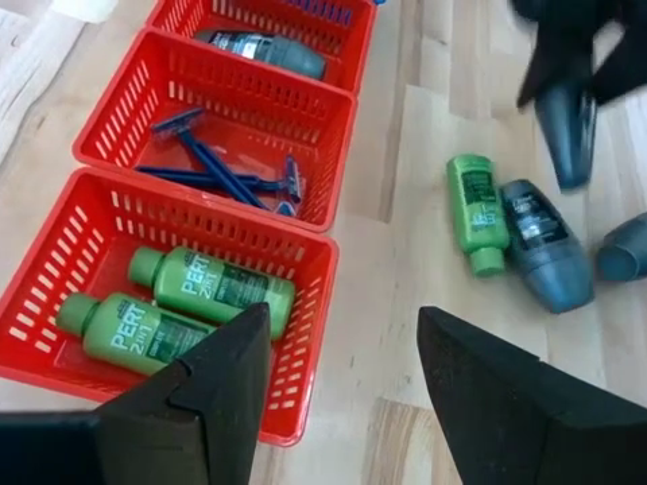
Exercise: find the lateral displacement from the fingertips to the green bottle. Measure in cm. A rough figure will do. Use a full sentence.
The lateral shift required before the jaws line up with the green bottle is 12 centimetres to the right.
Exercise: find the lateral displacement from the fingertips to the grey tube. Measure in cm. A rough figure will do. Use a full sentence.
The lateral shift required before the jaws line up with the grey tube is 4 centimetres to the left.
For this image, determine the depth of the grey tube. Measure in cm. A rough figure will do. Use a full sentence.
Measured from the camera, the grey tube is 32 centimetres away.
